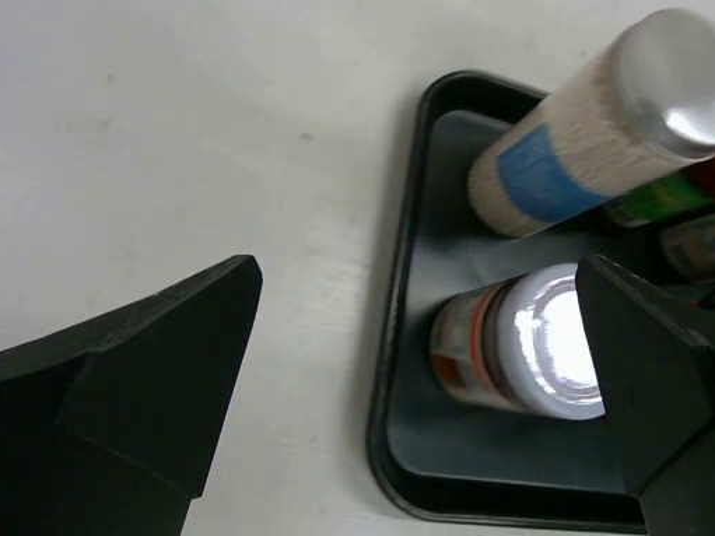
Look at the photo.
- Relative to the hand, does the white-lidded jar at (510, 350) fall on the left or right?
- Right.
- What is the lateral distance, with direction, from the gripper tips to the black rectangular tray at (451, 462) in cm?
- Right by 1.4 centimetres.
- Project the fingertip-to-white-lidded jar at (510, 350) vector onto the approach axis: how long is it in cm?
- Around 0.7 centimetres.
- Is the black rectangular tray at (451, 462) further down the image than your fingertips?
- Yes.
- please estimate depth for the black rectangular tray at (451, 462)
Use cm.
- Around 28.0 centimetres.
